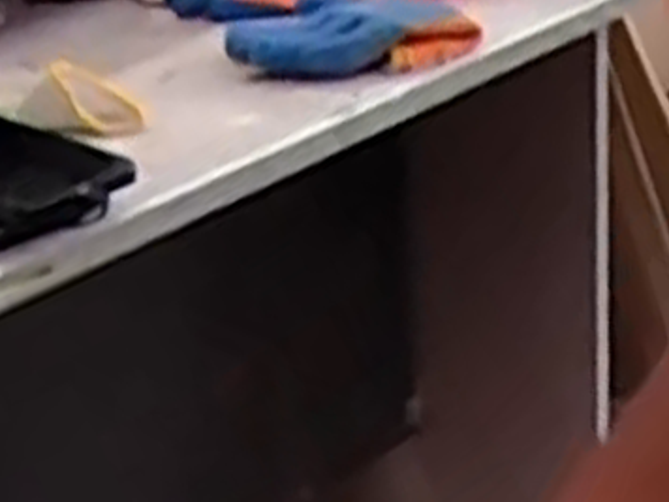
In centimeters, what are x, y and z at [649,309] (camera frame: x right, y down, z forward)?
(35.3, 6.5, 168.1)

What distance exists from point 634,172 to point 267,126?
83.3cm

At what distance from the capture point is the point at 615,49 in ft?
5.03

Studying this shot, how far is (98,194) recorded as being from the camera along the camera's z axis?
2.358ft

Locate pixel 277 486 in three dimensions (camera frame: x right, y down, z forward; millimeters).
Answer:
(-58, 235, 1475)

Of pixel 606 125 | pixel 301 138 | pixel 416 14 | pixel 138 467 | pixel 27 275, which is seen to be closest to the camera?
pixel 27 275

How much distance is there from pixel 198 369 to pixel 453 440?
0.59 metres

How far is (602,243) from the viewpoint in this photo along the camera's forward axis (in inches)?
63.16

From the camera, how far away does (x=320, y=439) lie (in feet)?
4.96

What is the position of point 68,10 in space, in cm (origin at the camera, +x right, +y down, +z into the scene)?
(-21.9, -19.8, 118.9)

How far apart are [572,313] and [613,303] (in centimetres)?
5.8

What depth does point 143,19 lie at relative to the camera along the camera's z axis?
1.16 meters

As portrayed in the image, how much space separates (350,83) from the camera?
3.066ft

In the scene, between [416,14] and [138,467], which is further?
[138,467]

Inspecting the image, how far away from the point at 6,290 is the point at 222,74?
1.067 feet

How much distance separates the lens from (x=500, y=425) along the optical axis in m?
1.66

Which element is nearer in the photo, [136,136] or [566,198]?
[136,136]

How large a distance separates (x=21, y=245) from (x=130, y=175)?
6.9 cm

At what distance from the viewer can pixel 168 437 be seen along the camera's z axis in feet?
3.85

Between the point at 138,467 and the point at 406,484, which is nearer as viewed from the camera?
the point at 138,467

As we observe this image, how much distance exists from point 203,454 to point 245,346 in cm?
12.1

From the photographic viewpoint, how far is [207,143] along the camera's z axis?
2.911 ft

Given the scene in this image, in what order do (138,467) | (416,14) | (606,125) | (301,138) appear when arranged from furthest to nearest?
(606,125), (138,467), (416,14), (301,138)
